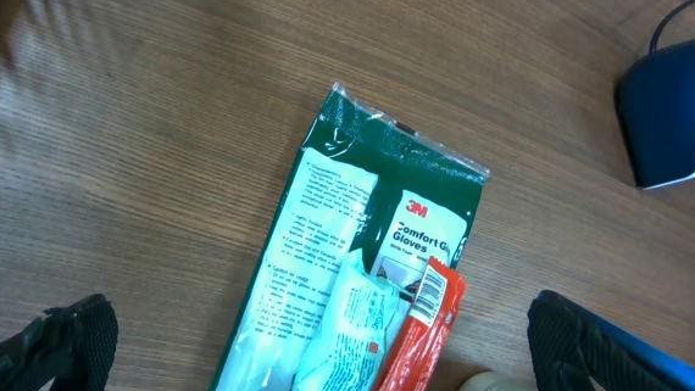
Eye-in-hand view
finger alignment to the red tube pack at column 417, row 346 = 5.2 centimetres to the right and 10.8 centimetres down
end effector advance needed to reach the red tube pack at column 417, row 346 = 8.4 centimetres
